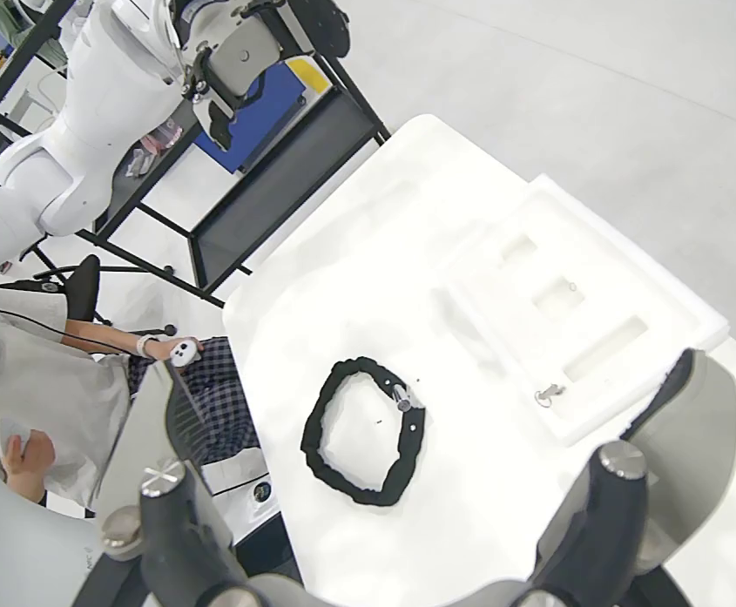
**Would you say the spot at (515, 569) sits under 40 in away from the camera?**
Yes

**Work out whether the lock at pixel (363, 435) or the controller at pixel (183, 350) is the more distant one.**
In this photo, of the lock at pixel (363, 435) and the controller at pixel (183, 350), the more distant one is the controller.

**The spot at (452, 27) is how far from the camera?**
The range from the camera to the spot at (452, 27) is 78 in.

